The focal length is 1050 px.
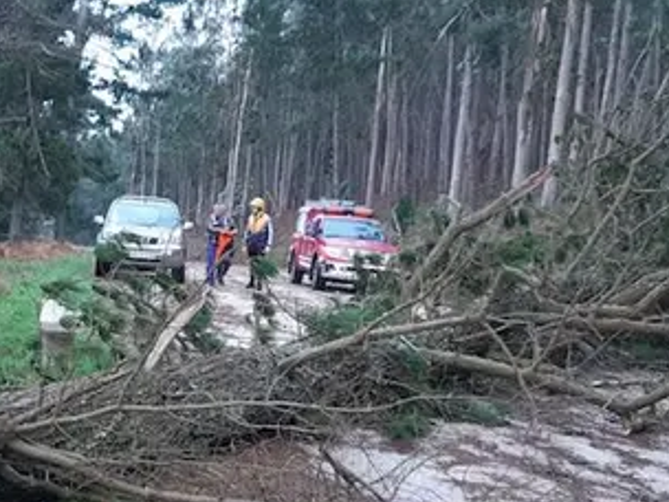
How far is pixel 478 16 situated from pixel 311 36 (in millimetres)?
13830

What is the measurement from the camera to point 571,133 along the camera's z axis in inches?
369

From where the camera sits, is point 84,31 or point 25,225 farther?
point 25,225

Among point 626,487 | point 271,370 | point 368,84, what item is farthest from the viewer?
point 368,84

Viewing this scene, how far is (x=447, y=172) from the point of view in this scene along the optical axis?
45.7 meters

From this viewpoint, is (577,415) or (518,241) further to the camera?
(577,415)

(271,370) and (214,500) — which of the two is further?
(271,370)

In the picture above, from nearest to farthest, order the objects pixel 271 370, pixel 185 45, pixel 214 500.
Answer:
pixel 214 500, pixel 271 370, pixel 185 45

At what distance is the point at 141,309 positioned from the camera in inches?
277

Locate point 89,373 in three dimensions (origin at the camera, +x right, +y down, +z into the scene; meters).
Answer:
(-1.49, 0.74, 6.24)

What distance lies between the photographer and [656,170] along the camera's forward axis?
8796mm

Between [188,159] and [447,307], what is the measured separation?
6175cm

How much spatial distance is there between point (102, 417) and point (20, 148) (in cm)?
2240

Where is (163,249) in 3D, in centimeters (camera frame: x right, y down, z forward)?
(-285, -2, 1740)

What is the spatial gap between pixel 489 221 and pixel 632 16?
99.1 feet

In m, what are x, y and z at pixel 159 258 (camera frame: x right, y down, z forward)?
(-2.77, 0.12, 16.44)

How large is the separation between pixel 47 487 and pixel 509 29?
3229 centimetres

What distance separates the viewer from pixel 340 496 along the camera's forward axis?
5330 mm

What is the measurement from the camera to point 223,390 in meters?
6.18

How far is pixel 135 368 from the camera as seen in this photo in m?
5.47

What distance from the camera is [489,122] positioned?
159 feet

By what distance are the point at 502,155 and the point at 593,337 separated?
34936 millimetres

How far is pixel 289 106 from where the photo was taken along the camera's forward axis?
183 ft
